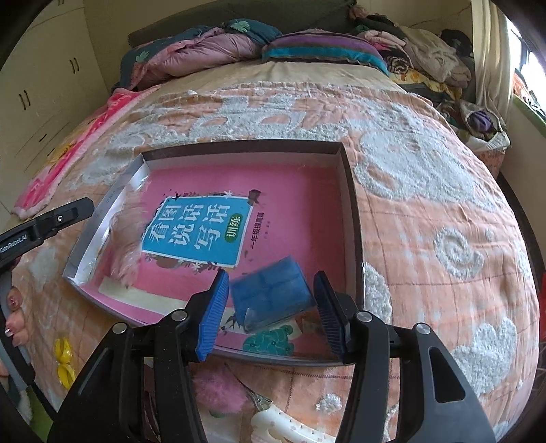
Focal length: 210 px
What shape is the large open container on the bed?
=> It is rectangular.
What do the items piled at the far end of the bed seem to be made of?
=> They seem to be made of fabric.
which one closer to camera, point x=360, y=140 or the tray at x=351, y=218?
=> the tray at x=351, y=218
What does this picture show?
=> Black robotic grippers reach towards a blue object in an open pink-lined box or tray on a bed with a patterned cover, with folded fabrics piled at the back.
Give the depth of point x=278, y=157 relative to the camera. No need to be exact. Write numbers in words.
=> twenty-five centimetres
